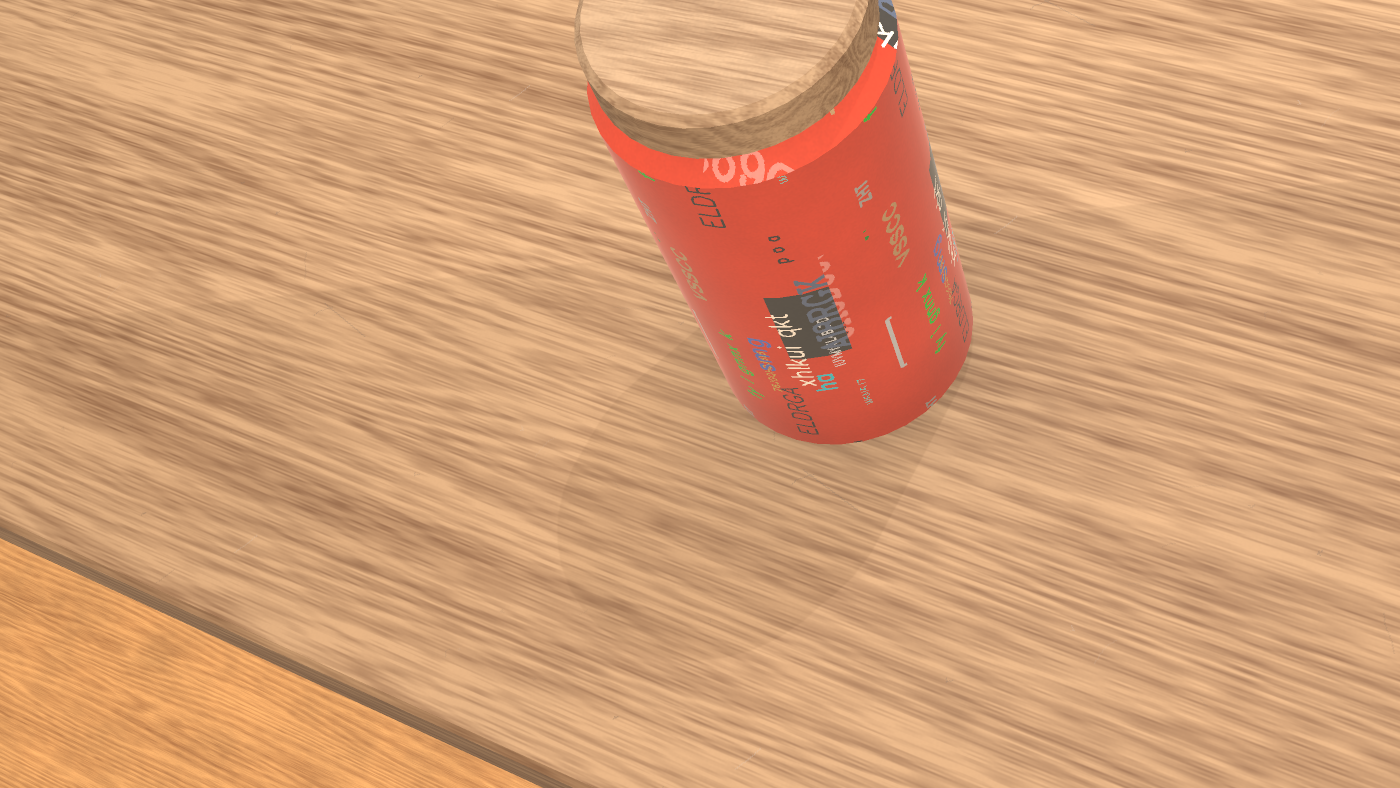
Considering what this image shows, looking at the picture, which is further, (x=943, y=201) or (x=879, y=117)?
(x=943, y=201)

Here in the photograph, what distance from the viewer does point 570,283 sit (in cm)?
56.1

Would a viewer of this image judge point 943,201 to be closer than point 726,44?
No

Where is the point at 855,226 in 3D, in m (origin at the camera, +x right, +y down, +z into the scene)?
(0.035, -0.038, 0.423)

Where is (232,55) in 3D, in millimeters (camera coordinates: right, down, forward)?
(-161, -117, 644)

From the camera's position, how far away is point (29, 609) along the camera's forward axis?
4.879 ft

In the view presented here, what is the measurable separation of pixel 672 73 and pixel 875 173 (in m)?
0.053

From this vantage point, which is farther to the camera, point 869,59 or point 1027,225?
point 1027,225

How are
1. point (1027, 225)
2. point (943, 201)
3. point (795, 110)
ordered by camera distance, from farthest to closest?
point (1027, 225) > point (943, 201) > point (795, 110)

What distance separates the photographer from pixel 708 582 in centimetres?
50.2

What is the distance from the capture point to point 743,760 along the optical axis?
47.5cm

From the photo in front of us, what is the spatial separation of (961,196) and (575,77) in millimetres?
137

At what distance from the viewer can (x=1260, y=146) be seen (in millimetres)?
521

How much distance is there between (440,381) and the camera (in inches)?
21.89

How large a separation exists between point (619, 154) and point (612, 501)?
137 mm

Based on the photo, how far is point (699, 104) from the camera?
0.387m

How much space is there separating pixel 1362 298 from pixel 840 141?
0.572 ft

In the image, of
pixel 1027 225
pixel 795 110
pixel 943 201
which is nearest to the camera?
pixel 795 110

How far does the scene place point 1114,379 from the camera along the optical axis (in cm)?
49.9

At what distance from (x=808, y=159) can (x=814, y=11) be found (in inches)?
1.22

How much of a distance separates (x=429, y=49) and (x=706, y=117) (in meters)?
0.259

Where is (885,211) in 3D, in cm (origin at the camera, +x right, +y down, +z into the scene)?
(4.2, -4.2, 42.7)

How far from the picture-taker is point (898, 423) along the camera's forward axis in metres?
0.500
